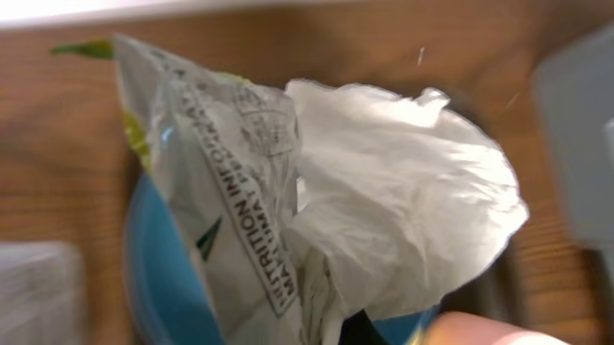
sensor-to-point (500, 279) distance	26cm
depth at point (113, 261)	23cm
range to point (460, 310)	25cm
